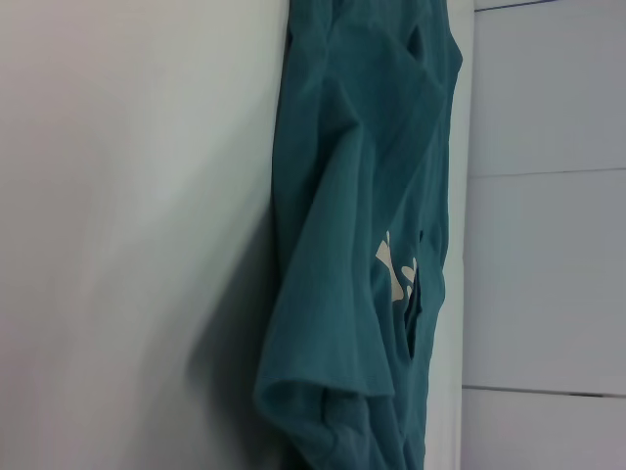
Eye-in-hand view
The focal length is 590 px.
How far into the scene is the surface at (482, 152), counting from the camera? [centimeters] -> about 111 cm
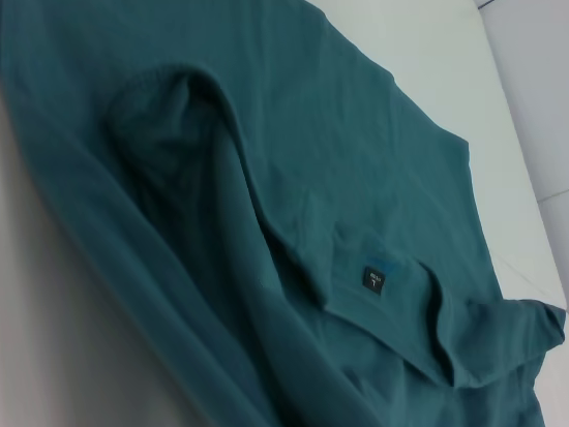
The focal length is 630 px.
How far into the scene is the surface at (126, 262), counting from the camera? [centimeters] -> about 24 cm
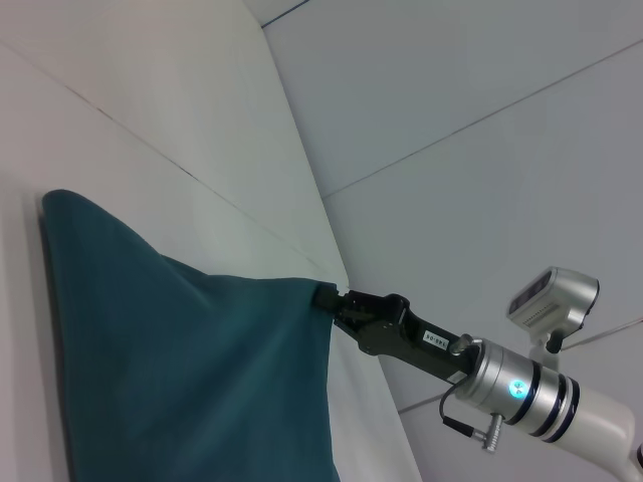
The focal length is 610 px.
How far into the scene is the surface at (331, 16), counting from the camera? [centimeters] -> about 115 cm
